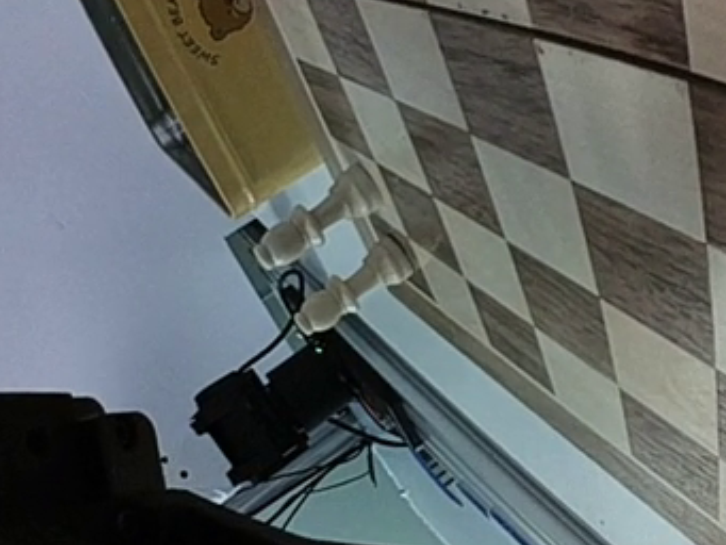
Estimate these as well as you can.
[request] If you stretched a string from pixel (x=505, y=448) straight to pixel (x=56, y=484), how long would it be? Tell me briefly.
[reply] About 29.7 centimeters, straight-line.
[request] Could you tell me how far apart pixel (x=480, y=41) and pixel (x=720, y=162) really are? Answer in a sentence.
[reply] I'd say 5.1 centimeters.
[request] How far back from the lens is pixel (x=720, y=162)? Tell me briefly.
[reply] About 8.7 centimeters from the camera.
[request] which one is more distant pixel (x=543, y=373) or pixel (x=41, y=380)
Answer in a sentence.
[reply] My answer is pixel (x=41, y=380).
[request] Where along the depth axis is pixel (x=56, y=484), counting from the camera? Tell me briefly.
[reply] 14.7 centimeters from the camera.
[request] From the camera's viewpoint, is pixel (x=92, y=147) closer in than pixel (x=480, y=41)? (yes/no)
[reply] no
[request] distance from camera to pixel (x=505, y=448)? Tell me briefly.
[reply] 39.9 centimeters from the camera.
